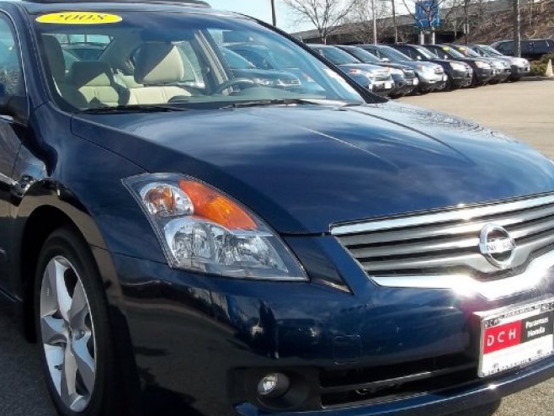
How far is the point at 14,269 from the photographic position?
3101 millimetres

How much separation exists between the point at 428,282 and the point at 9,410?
5.84 feet

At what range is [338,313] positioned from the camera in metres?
2.10

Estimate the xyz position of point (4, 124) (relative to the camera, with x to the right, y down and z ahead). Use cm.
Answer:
(-120, -37, 322)

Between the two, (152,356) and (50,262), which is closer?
(152,356)

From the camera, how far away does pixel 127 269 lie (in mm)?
2309

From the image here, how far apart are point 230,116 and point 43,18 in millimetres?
1150

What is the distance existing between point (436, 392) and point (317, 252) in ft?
1.86

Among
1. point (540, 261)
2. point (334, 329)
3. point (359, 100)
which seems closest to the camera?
point (334, 329)

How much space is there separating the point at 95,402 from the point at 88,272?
0.44 m

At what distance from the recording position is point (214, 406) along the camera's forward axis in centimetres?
218

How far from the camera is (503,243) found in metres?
2.37

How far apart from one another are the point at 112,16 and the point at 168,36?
0.29 m

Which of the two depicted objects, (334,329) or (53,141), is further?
(53,141)

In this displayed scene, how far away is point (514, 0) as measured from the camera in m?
34.5

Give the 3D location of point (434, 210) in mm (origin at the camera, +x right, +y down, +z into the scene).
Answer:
(488, 9, 2338)

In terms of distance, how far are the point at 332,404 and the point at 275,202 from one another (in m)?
0.62

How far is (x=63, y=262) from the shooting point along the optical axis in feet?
8.95

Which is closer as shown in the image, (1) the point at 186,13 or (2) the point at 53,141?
(2) the point at 53,141

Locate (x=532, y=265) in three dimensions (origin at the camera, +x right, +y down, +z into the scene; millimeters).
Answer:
(825, 186, 2441)

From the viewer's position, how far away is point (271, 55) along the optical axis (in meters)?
4.00

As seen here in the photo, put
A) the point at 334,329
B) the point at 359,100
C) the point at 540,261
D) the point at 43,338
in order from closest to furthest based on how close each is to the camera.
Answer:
the point at 334,329 < the point at 540,261 < the point at 43,338 < the point at 359,100

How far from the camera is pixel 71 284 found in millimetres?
2758
